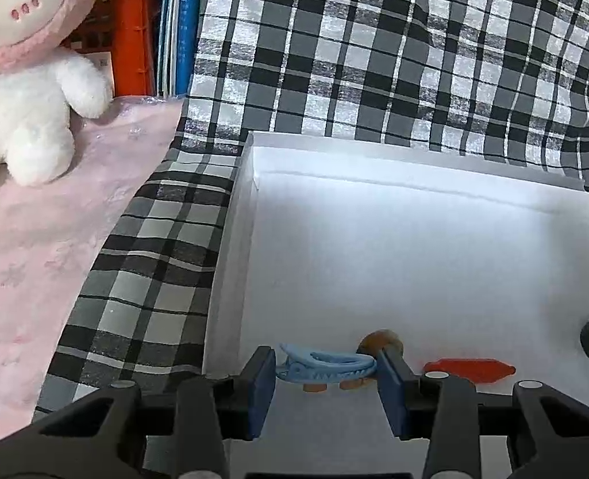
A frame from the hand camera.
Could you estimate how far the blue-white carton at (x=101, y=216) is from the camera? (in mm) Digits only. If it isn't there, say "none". none
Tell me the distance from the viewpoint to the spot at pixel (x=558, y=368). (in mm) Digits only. 184
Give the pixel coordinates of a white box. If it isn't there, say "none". (x=446, y=247)
